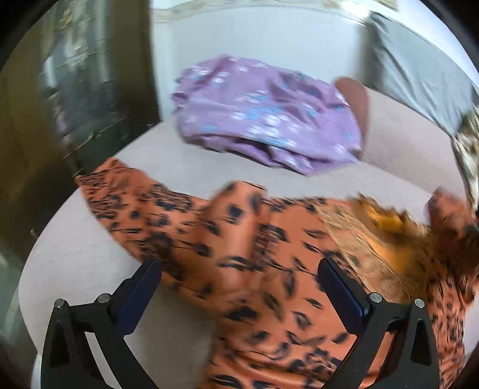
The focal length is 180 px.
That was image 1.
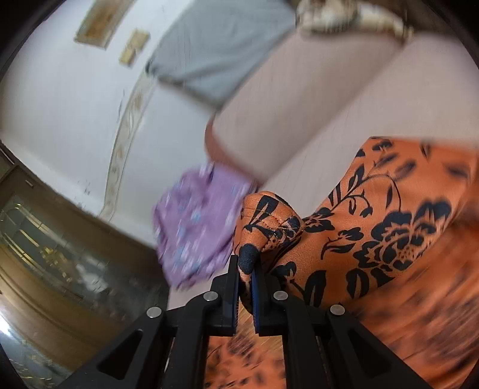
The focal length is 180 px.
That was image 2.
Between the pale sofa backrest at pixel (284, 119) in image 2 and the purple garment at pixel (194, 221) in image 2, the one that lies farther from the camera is the purple garment.
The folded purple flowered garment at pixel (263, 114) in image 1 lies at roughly 330 millimetres from the camera.
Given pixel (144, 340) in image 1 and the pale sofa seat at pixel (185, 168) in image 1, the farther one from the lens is the pale sofa seat at pixel (185, 168) in image 1.
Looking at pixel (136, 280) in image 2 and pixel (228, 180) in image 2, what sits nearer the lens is pixel (228, 180) in image 2.
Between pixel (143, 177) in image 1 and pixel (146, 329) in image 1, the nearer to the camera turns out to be pixel (146, 329) in image 1.
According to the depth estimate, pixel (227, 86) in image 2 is 476 millimetres from the camera.
